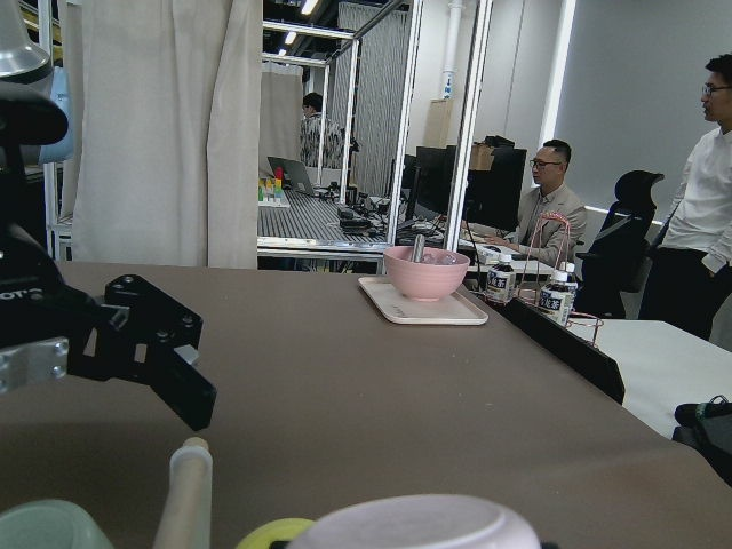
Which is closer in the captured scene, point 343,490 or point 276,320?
point 343,490

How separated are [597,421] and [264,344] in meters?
0.51

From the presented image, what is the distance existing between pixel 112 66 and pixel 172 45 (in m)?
0.20

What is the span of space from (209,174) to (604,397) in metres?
1.43

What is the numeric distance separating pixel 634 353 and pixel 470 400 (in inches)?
29.16

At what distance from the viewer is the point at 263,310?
1.03m

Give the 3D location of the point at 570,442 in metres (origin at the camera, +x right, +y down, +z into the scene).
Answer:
(0.250, 0.208, 0.651)

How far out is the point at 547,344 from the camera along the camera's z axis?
0.97m

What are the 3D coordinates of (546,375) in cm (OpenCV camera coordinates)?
(28.5, 16.4, 84.3)

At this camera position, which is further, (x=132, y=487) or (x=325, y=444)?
(x=325, y=444)

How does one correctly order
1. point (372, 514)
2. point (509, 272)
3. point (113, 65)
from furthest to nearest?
point (113, 65) → point (509, 272) → point (372, 514)

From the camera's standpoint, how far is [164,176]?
5.841 ft

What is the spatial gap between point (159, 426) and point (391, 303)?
614 mm

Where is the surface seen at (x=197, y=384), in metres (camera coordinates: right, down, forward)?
(-0.075, 0.049, 0.232)

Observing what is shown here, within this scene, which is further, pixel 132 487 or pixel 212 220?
pixel 212 220

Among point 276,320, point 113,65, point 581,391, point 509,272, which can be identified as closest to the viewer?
point 581,391

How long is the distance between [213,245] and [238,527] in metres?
1.47

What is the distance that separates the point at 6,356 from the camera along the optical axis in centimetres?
20.7

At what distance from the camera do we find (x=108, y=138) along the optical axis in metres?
1.74

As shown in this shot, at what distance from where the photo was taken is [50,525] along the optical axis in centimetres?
22.1

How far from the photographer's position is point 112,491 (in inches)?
19.19

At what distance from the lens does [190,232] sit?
1.82 metres

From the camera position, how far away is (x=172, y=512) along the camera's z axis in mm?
220
